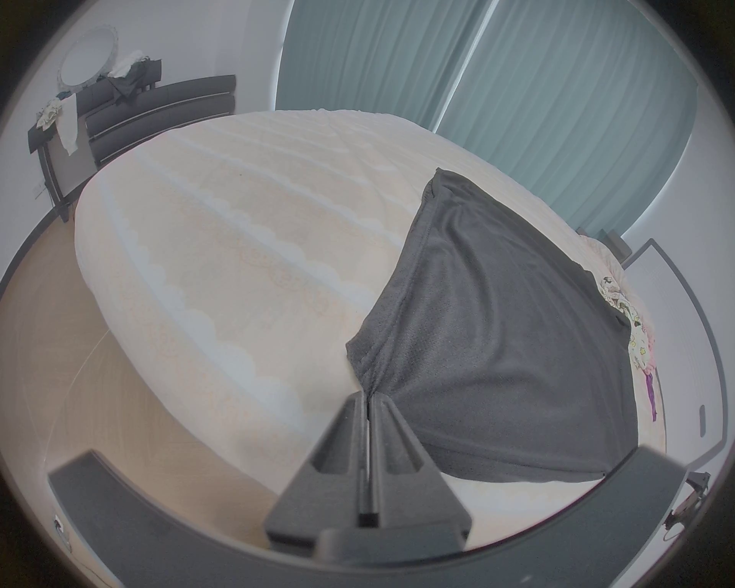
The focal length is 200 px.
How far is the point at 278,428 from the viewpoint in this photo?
0.078m

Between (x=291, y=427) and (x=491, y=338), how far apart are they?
14.6cm

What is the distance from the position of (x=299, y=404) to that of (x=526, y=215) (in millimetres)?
654

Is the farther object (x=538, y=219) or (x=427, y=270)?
(x=538, y=219)

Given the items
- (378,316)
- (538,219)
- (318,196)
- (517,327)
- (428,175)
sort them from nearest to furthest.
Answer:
(378,316), (517,327), (318,196), (428,175), (538,219)

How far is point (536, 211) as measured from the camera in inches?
22.01

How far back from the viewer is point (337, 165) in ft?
0.807

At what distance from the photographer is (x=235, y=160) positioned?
196mm

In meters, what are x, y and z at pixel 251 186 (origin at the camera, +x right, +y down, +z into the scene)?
(-0.117, -0.109, 0.170)

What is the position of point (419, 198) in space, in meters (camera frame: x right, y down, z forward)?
(0.072, -0.129, 0.249)

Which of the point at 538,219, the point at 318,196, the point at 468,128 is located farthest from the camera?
the point at 468,128

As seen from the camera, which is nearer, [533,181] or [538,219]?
[538,219]

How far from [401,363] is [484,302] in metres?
0.100

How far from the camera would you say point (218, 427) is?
0.229ft

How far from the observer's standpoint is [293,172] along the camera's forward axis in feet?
0.674

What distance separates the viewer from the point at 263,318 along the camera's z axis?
0.104 meters

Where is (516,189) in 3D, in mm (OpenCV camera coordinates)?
(680, -473, 701)

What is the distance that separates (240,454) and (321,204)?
0.197 m

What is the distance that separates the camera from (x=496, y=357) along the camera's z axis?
127 millimetres

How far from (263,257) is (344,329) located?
74mm

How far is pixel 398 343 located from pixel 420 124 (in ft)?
5.677

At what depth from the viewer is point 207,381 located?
0.257ft
